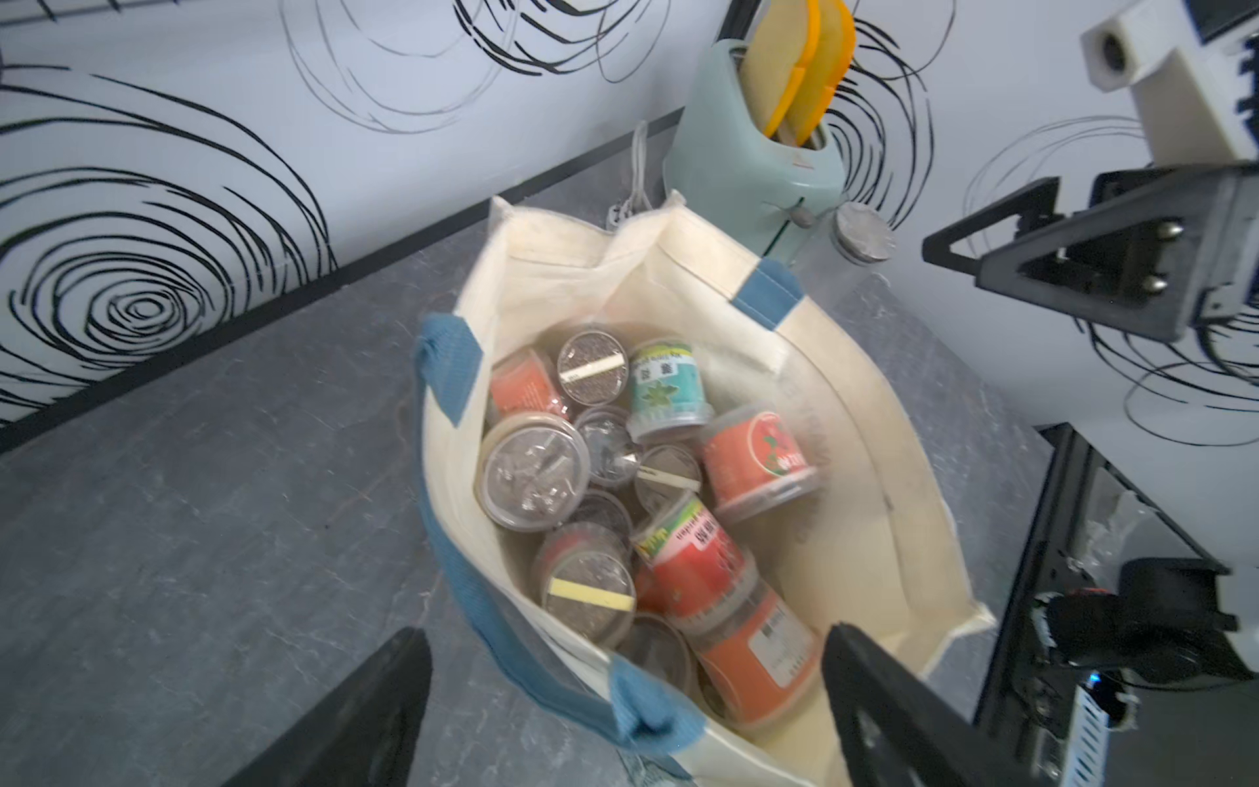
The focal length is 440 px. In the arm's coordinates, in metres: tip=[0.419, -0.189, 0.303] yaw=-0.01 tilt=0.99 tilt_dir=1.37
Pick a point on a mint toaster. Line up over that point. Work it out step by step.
Mint toaster: at (756, 156)
Spot straight below the gripper: (571, 648)
Gap right in the picture ≈ 0.162 m
Gap up in the picture ≈ 0.386 m
Picture right, in the arm's axes = (cos(yaw), sin(yaw)) = (cos(-0.01), sin(-0.01)) = (1.000, -0.010)
Picture up, in the arm's axes = (-sin(yaw), cos(yaw)) = (0.010, 1.000)
Move = gap right · picture right + gap up · picture up = 0.162 · (1.000, -0.010) + 0.386 · (0.010, 1.000) = (0.166, 0.384) m
Goal = tip + move = (0.419, -0.189) + (0.166, 0.384) = (0.585, 0.195) m
Distance to move = √(0.166² + 0.384²) = 0.418 m
Lined up before moving (within 0.02 m)? 0.418 ≥ 0.02, so no
